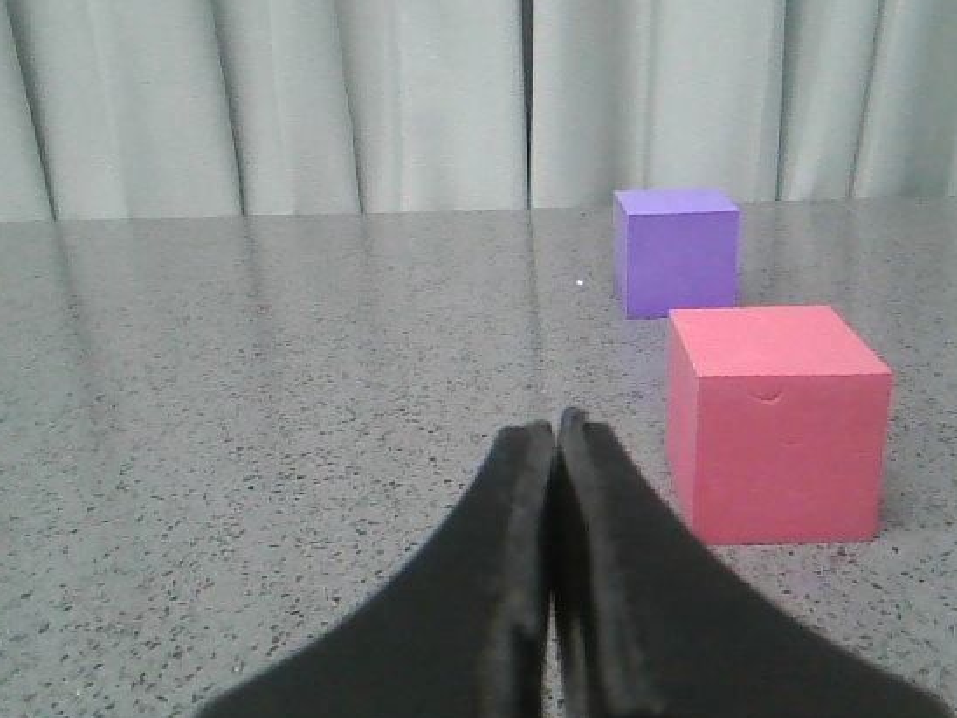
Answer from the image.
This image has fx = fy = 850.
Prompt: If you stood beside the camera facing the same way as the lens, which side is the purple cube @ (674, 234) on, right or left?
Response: right

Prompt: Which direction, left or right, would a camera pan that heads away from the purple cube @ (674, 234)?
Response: left

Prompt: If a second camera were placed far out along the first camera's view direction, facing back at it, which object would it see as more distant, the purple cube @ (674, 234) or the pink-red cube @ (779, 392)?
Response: the pink-red cube

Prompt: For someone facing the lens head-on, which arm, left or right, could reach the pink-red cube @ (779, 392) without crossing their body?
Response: left

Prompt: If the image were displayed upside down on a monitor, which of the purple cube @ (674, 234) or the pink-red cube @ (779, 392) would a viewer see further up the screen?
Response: the pink-red cube

